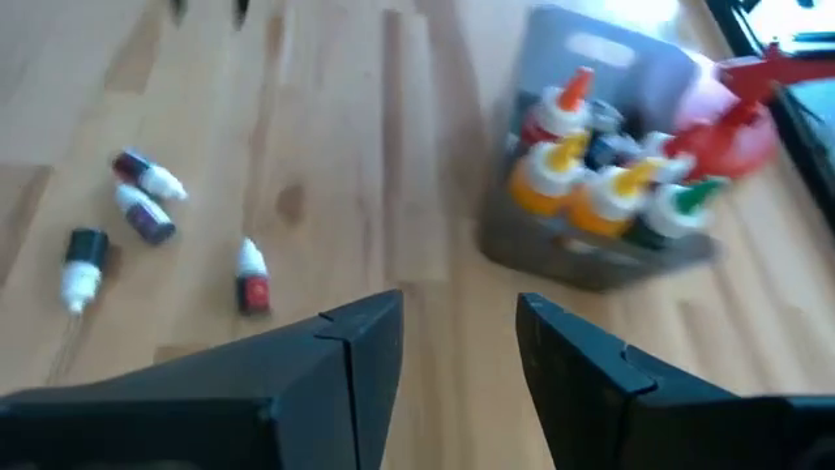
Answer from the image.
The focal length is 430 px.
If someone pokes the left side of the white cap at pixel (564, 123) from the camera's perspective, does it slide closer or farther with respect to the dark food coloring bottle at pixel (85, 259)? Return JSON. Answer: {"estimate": "farther"}
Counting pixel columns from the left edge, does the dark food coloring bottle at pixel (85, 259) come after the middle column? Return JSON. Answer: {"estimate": "no"}
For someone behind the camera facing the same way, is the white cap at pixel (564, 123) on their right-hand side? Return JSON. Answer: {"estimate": "yes"}
